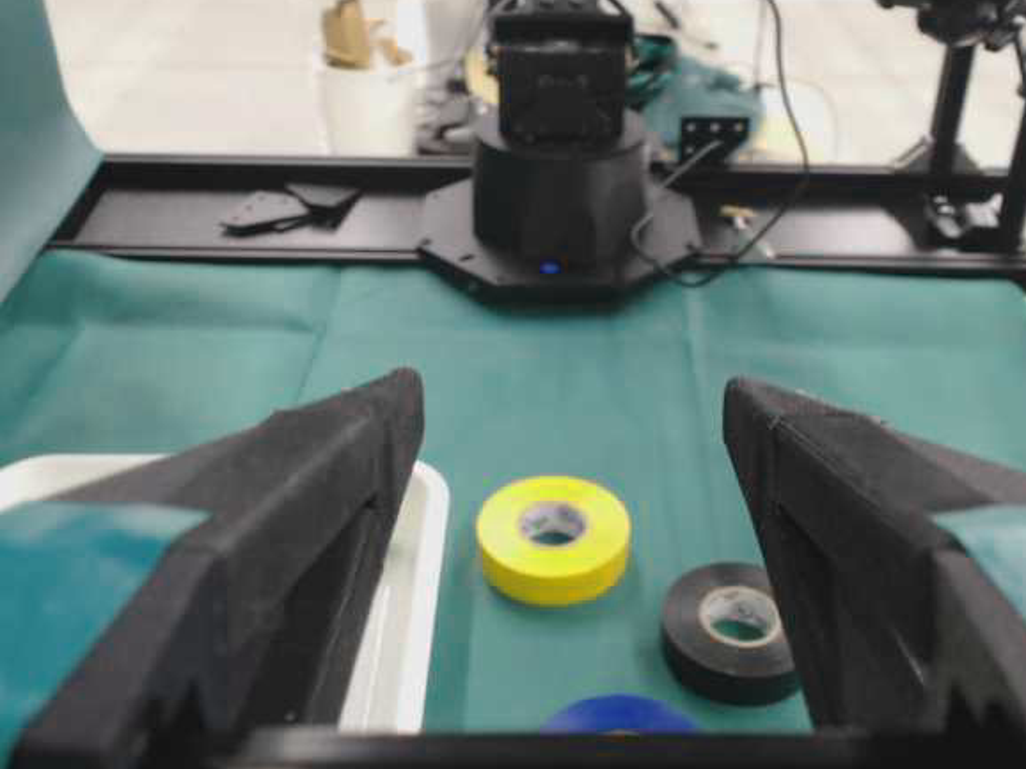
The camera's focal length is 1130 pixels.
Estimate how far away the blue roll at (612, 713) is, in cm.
45.7
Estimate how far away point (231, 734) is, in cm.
9.3
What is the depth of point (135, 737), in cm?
8.5
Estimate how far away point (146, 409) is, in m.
0.67
